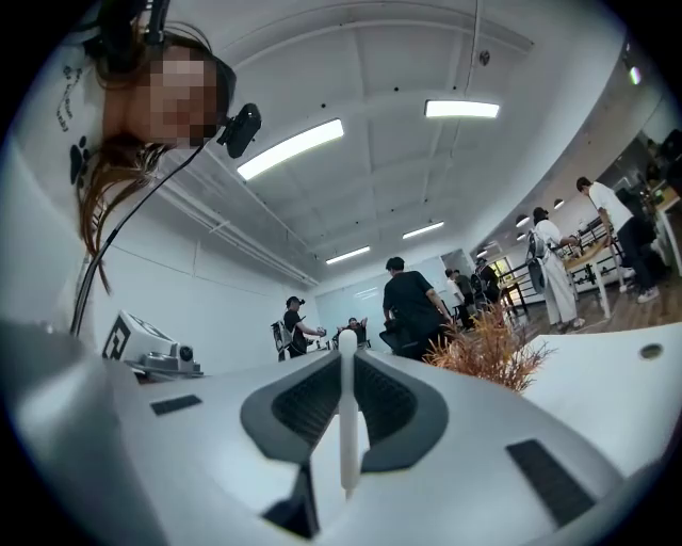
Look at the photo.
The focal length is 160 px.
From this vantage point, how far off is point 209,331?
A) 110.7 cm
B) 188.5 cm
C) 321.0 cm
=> B
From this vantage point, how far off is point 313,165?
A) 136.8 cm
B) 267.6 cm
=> B
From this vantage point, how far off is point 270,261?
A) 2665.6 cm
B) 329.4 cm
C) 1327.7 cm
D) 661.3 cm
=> B
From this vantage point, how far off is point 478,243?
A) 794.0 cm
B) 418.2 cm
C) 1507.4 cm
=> B
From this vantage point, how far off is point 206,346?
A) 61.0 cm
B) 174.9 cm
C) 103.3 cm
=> B
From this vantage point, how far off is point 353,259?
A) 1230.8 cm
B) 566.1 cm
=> B
